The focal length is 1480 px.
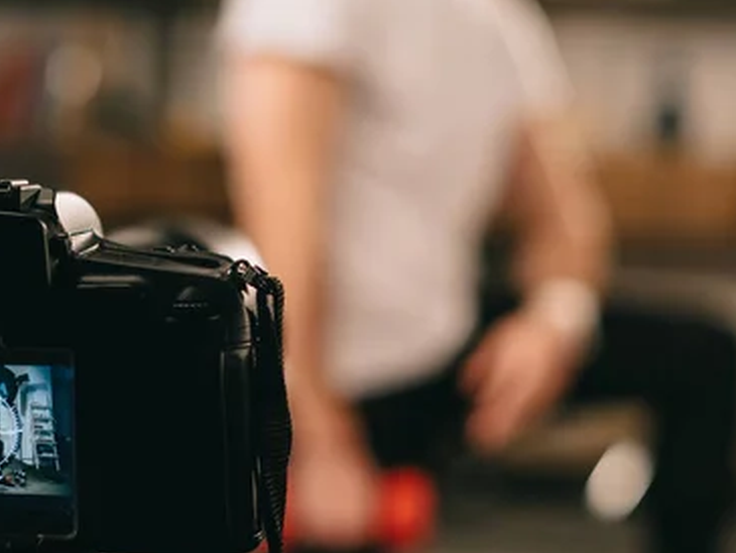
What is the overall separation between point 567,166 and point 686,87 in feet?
7.96

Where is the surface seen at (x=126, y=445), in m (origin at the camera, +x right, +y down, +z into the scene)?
(-0.07, 0.05, 0.42)

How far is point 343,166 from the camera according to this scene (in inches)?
57.4

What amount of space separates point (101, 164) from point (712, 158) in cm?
163

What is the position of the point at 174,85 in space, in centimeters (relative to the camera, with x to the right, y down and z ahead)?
(-56, -55, 423)

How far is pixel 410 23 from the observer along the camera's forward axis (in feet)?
4.86

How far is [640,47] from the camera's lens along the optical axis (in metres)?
4.25

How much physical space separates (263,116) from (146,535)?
0.95 metres

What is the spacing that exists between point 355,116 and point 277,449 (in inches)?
41.9

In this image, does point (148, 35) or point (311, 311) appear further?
point (148, 35)

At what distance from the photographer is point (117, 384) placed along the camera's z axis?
427 millimetres

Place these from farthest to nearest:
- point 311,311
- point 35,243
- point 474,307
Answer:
point 474,307
point 311,311
point 35,243

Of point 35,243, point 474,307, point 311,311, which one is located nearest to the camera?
point 35,243

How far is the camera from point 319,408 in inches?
53.0

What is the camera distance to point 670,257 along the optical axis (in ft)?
13.8

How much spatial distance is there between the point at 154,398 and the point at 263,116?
943 millimetres

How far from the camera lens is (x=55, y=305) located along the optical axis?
421 millimetres

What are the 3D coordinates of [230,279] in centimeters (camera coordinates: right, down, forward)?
(-4, 0, 44)

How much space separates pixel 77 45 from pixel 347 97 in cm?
280

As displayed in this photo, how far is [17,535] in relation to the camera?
42 cm

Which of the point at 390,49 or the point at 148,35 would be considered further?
the point at 148,35

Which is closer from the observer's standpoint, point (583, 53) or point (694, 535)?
point (694, 535)

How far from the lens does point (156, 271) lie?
435 millimetres
